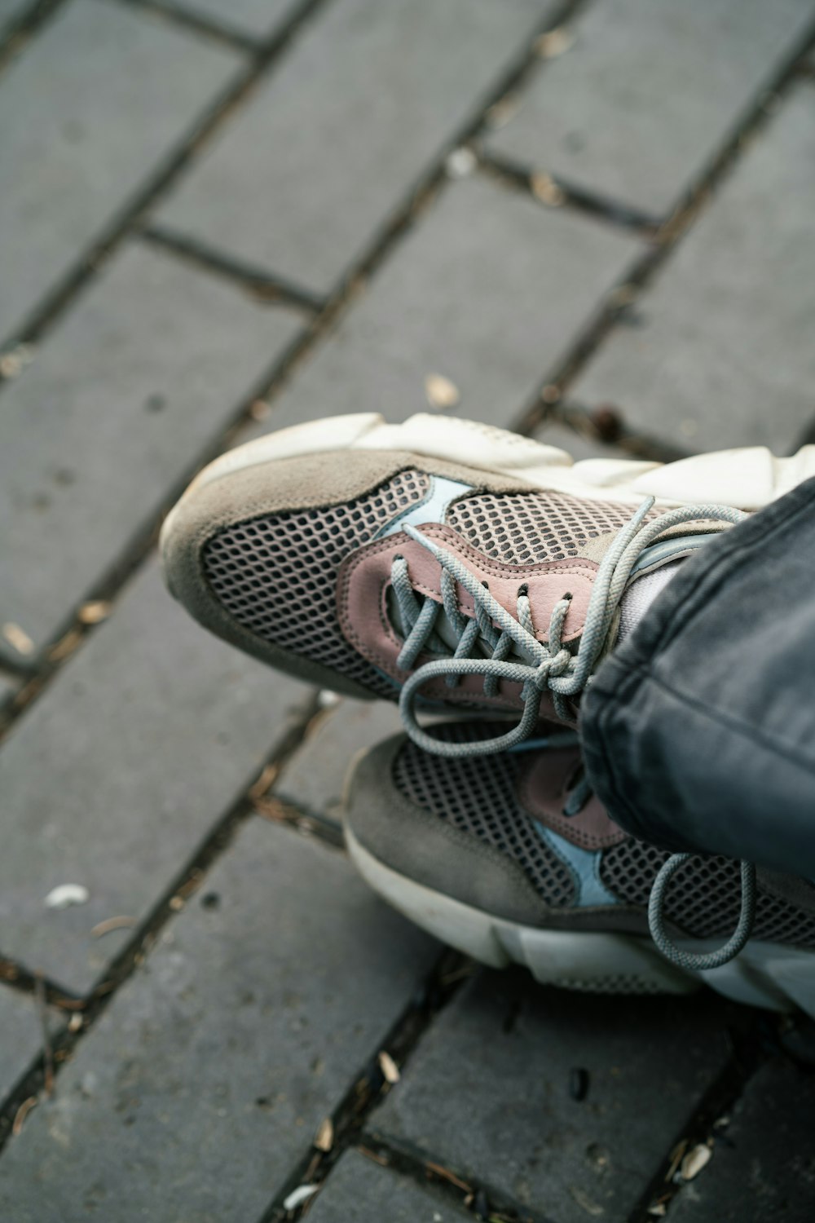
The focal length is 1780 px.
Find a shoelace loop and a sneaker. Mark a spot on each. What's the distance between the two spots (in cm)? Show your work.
Shoelace loop: at (700, 956), depth ≈ 61.9 cm
Sneaker: at (440, 555), depth ≈ 63.5 cm
Difference across the image ≈ 16.6 cm
Depth difference = 63.5 - 61.9 = 1.6 cm
Distance = √(difference across the image² + depth difference²) = √(16.6² + 1.6²) = 16.7 cm
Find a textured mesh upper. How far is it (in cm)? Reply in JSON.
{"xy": [303, 574], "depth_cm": 66.1}
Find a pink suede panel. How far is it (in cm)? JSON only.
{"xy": [428, 581], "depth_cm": 64.4}
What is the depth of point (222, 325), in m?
0.808
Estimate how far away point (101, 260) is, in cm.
82.7
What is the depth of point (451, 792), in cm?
67.4
